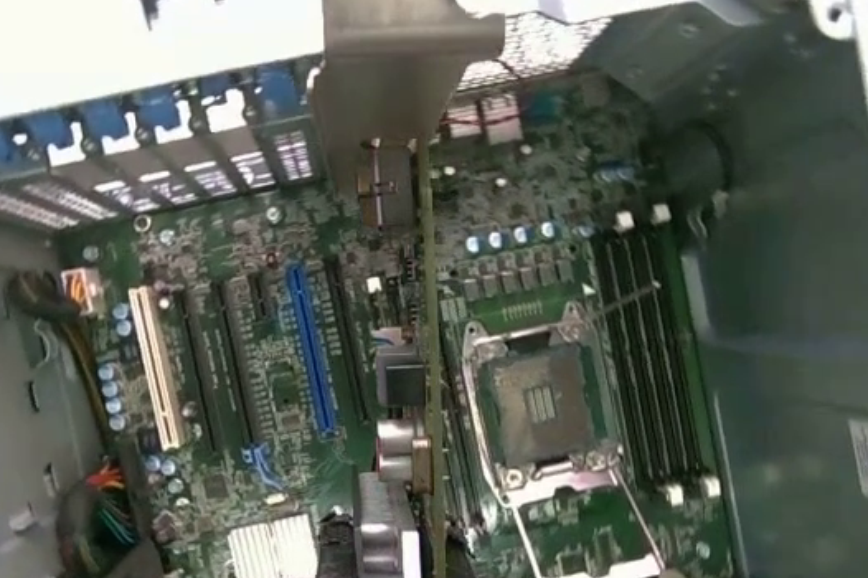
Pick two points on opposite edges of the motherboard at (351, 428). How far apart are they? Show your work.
Physical size ≈ 29.9 cm
Edge pixels: (149, 484), (688, 336)
Size in pixels = sqrt((688 - 149)^2 + (484 - 336)^2) = 559 px
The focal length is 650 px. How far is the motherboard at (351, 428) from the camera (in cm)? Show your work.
Distance from the camera = focal length * physical size / size in pixels = 650 * 29.9 / 559 = 34.8 cm
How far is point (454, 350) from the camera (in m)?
0.348
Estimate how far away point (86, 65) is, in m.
0.196
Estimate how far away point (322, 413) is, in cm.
34.1
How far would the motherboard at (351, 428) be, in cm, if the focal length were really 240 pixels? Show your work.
Distance from the camera = focal length * physical size / size in pixels = 240 * 29.9 / 559 = 12.8 cm
